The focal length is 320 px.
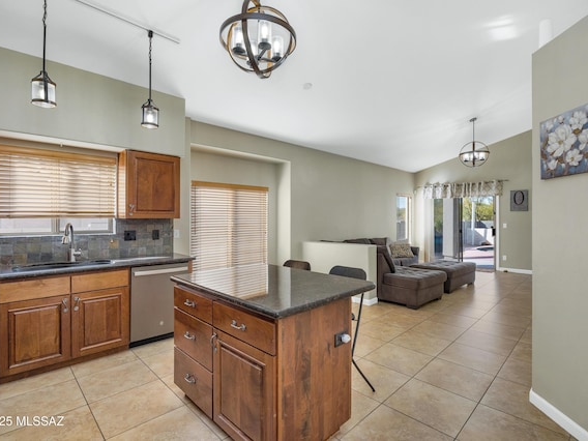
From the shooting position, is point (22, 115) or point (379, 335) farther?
point (379, 335)

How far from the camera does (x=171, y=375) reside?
9.16ft

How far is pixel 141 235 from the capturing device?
12.6 feet

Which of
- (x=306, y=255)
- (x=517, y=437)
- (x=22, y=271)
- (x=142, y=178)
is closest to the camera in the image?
(x=517, y=437)

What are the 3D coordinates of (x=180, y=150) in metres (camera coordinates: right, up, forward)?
(-1.35, 0.84, 3.85)

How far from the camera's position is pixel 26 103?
290cm

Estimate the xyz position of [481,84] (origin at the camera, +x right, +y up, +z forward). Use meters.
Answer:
(2.55, 1.85, 4.20)

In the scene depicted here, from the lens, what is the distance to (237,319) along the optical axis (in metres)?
1.81

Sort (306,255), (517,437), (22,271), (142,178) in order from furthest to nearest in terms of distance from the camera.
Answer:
(306,255) → (142,178) → (22,271) → (517,437)

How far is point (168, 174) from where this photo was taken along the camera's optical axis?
12.3 feet

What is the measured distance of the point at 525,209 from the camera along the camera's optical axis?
23.8 feet

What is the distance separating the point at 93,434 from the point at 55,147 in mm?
2713

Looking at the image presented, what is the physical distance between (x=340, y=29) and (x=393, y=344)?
3.19m

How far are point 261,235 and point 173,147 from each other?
236 centimetres

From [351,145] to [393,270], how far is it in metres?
2.57

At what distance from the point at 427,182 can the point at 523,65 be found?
5.52 meters

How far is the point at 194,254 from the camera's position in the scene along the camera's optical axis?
4854mm

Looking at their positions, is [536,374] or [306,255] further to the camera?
[306,255]

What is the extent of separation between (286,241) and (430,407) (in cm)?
373

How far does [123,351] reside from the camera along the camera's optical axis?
3.28m

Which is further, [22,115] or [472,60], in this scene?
[472,60]

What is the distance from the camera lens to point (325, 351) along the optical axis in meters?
1.83

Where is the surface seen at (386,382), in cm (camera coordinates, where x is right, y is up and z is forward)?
(77, -134, 260)
